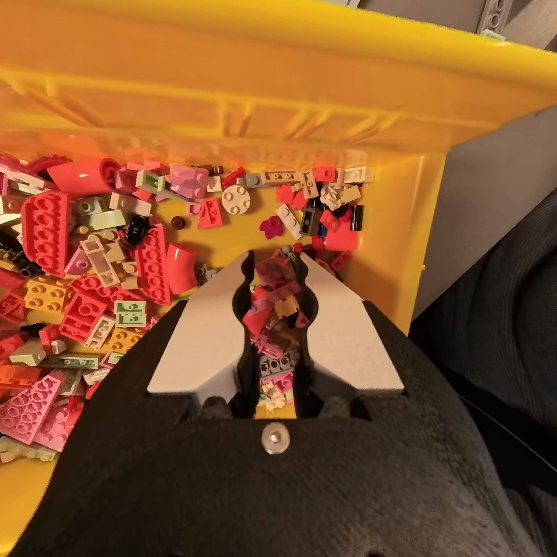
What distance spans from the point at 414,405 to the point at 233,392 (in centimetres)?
5.0

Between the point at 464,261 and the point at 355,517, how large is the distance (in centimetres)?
23.0

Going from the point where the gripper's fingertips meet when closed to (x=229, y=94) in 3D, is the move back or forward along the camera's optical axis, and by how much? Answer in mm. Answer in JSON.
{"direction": "back", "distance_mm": 90}

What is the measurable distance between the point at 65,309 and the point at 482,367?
41.1 centimetres

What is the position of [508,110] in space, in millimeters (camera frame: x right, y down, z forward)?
(72, -53, 73)

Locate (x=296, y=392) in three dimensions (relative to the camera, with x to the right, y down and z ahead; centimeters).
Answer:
(1.5, 9.1, 18.8)

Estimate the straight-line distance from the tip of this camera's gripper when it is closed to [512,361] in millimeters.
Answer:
287

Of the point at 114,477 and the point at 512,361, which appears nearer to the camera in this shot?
the point at 114,477

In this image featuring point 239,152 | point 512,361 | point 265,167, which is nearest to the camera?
point 239,152

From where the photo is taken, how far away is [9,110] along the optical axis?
0.222ft

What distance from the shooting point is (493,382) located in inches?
10.83

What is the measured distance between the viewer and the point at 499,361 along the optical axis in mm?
263

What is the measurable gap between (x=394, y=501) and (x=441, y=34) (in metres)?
0.092

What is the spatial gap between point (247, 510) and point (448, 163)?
0.223m

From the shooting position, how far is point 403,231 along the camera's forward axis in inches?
5.10

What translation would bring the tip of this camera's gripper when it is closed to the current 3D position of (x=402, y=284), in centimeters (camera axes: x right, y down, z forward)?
(7.2, 1.8, -1.6)

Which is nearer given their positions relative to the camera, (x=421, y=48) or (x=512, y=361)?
(x=421, y=48)

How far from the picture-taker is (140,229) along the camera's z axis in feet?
0.416

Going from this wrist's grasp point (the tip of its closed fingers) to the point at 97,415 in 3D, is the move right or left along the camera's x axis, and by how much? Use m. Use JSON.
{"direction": "left", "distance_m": 0.045}

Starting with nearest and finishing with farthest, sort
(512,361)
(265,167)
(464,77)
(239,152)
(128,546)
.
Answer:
(128,546)
(464,77)
(239,152)
(265,167)
(512,361)

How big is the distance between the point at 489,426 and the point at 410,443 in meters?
0.325

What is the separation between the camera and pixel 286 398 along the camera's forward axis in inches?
7.65

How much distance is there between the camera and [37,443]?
6.03 inches

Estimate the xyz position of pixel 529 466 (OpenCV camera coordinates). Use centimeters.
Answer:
(22.6, 17.0, 21.1)

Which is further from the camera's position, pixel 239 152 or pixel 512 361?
pixel 512 361

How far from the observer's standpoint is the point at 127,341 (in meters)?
0.145

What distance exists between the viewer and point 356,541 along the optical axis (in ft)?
0.124
